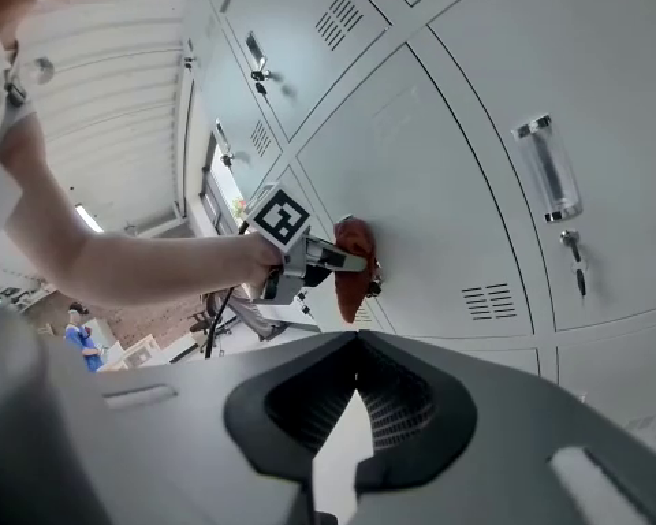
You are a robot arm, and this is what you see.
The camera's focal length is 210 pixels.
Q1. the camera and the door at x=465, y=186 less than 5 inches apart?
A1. no

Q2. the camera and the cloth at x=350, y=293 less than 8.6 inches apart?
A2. no

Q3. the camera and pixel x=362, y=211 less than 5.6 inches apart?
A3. no

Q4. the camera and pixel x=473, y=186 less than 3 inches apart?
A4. no

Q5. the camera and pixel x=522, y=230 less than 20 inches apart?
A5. yes

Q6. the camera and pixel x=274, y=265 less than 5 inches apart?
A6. no

